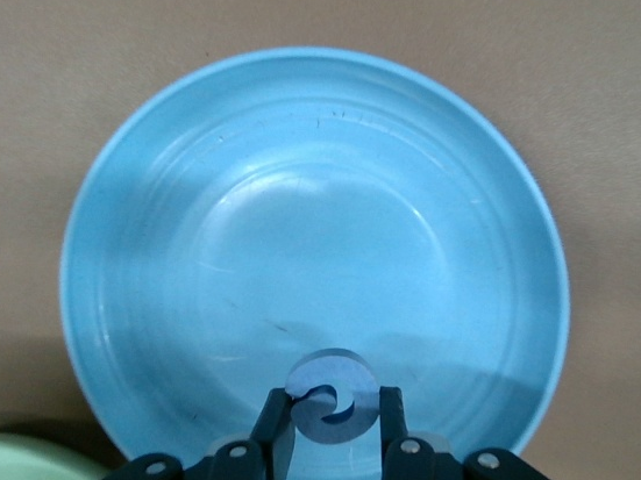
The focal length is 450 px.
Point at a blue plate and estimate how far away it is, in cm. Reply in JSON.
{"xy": [315, 202], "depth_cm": 18.6}
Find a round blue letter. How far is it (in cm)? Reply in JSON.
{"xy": [333, 396], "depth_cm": 15.0}
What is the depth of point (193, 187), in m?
0.186
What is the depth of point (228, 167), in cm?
18.4
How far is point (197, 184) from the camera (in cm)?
18.6
